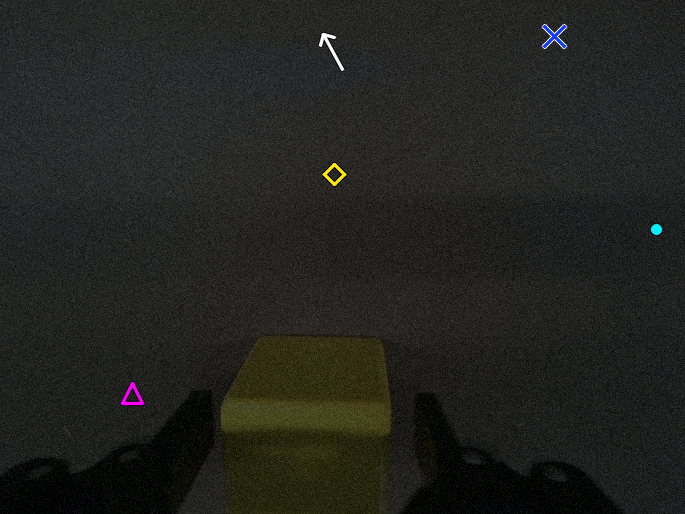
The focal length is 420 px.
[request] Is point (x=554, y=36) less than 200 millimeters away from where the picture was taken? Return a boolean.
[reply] true
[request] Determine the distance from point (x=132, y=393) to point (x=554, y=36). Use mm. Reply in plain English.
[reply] The distance is about 209 millimeters.
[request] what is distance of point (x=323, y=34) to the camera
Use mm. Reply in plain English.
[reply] 139 millimeters, roughly.
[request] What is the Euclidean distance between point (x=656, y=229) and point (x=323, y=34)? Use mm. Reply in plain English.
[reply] Approximately 140 millimeters.
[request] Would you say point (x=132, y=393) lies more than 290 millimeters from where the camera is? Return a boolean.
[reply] false
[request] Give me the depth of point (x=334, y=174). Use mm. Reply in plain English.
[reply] That's 150 millimeters.
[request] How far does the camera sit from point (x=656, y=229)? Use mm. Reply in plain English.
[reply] Around 152 millimeters.
